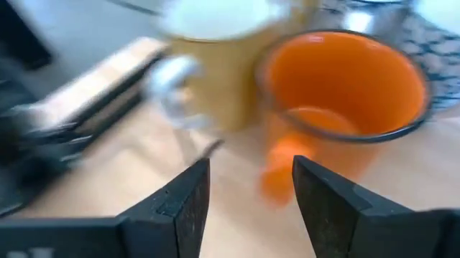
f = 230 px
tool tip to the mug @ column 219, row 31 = 0.10 meters
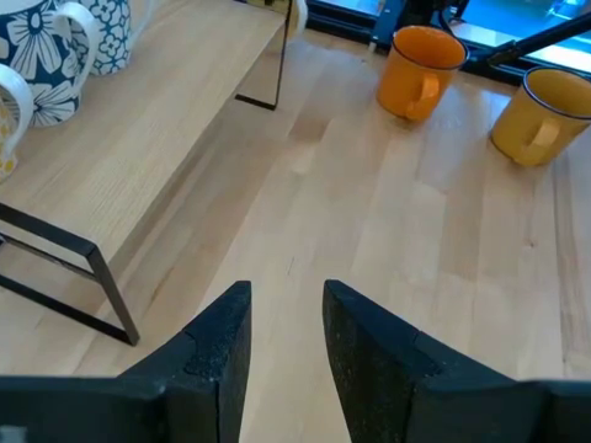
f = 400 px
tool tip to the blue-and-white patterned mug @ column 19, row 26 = 0.29 meters
